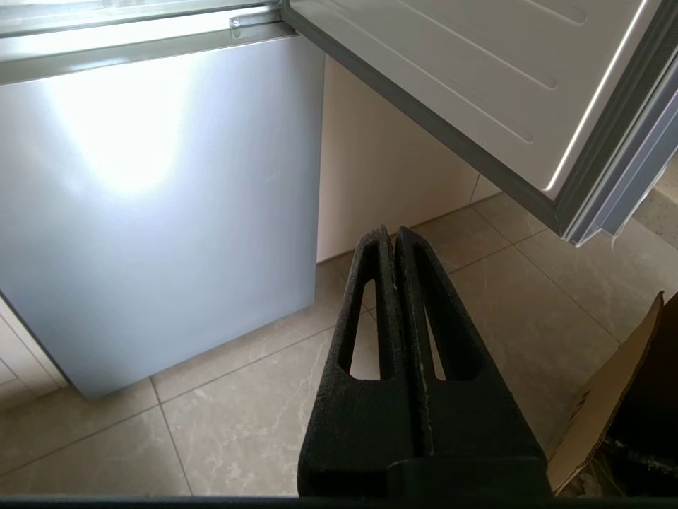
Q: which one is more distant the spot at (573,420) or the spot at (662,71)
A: the spot at (573,420)
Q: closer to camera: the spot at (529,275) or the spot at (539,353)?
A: the spot at (539,353)
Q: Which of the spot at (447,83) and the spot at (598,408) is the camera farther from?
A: the spot at (598,408)
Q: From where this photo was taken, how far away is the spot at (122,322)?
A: 0.966m
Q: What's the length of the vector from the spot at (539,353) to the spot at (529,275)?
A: 0.295m
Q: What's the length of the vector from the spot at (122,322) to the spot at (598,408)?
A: 0.983m
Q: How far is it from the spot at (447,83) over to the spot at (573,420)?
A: 0.896m
